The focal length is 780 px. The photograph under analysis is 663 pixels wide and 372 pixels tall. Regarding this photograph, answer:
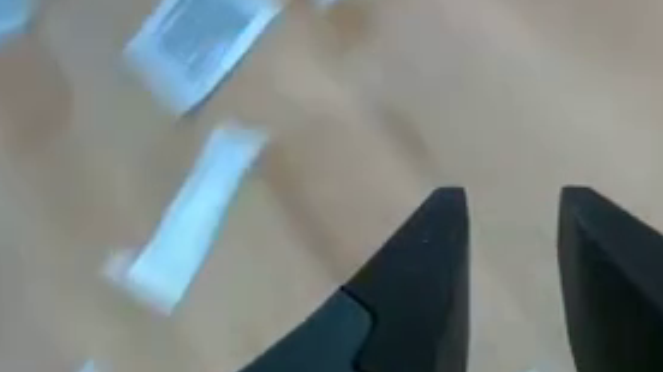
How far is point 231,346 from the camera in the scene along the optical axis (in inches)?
10.19

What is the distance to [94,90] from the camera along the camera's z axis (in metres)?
0.319

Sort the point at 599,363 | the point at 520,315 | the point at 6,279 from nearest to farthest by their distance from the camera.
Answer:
the point at 599,363 → the point at 520,315 → the point at 6,279

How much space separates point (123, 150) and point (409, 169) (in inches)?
4.64

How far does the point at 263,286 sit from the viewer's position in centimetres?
25.8

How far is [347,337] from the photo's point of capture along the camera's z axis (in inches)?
2.68

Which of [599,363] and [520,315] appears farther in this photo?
[520,315]

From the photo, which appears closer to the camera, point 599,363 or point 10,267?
point 599,363

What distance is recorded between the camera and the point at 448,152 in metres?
0.234

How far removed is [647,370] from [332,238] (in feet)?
0.570

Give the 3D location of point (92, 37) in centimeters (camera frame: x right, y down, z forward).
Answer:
(-9.4, -6.0, 32.7)

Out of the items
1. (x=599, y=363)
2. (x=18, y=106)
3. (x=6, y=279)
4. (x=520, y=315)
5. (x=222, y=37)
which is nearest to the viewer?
(x=599, y=363)

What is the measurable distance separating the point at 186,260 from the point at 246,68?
0.224 ft

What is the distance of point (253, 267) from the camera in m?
0.261

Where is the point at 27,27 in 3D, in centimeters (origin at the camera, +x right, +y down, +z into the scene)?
(-12.7, -6.8, 34.9)

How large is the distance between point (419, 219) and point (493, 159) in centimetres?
13.6

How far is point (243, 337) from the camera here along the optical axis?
0.257 m

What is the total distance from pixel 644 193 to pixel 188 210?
0.503ft

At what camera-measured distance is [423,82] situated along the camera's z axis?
0.244 meters

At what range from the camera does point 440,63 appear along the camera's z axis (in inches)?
9.53

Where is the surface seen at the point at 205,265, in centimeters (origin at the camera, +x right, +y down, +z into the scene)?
(-4.0, 2.5, 27.2)

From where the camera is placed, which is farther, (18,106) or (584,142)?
(18,106)
